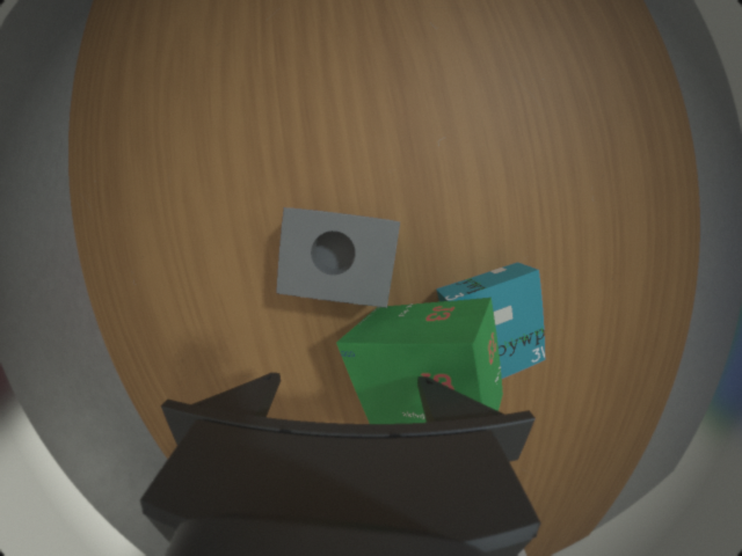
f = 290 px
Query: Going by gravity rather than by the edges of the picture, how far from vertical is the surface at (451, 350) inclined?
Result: about 55 deg
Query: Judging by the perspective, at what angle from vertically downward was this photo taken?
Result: about 13 deg
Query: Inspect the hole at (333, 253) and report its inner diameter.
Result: about 2.3 centimeters
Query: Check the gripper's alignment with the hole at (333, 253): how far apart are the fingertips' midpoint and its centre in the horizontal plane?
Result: about 5.5 centimeters
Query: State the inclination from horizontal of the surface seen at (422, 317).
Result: about 90 deg
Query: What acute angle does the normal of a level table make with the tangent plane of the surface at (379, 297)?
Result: about 90 deg
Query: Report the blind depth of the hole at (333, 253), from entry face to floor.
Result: about 1.7 centimeters
